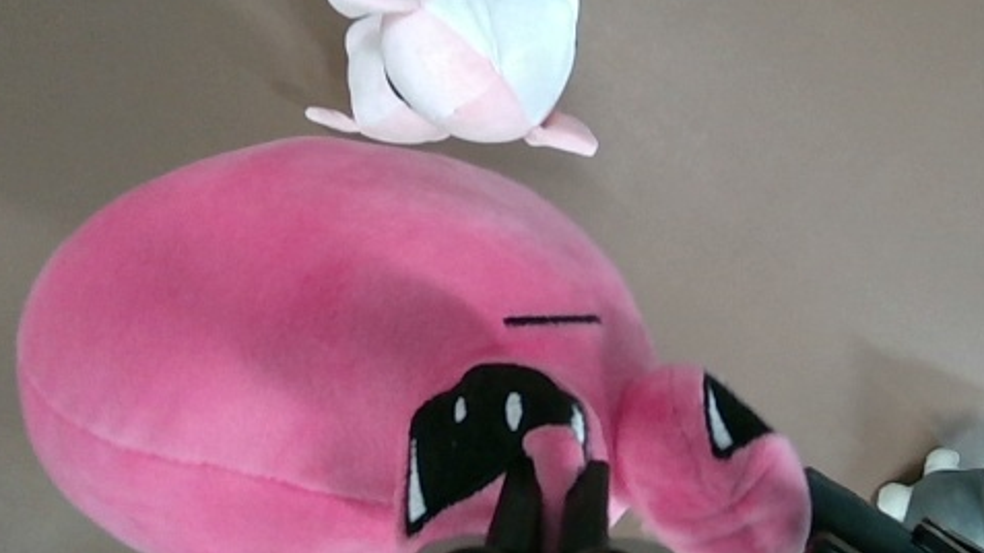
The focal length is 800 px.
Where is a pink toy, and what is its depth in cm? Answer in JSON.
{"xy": [267, 343], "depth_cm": 19.3}
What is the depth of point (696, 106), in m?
0.638
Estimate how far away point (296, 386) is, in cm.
19.0
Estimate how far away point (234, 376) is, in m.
0.189
